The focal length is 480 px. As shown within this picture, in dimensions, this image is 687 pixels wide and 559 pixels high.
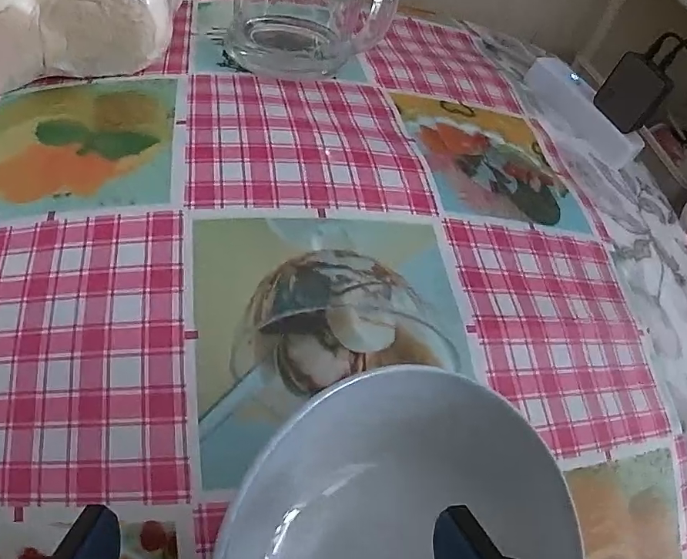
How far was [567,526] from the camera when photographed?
0.12 meters

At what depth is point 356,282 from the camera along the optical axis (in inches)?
7.97

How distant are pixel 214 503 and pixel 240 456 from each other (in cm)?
1.9

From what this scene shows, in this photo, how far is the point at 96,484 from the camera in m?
0.13

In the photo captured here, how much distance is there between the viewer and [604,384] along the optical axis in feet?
0.70

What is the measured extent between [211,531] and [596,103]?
16.43 inches

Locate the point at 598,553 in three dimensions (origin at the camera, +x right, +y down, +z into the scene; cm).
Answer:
(12.0, 11.1, 16.3)

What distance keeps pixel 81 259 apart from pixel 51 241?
1.9cm

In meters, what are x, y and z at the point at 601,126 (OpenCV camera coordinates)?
(0.221, -0.141, 0.349)

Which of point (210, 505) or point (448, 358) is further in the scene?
point (448, 358)

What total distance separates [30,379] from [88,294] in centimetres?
4.2

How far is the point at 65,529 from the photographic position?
118mm

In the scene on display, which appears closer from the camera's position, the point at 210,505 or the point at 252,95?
the point at 210,505

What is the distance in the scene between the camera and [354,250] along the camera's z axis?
21.2 centimetres

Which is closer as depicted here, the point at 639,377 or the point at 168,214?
the point at 168,214

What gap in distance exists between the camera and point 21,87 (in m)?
0.23

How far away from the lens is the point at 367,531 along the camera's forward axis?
0.12 meters
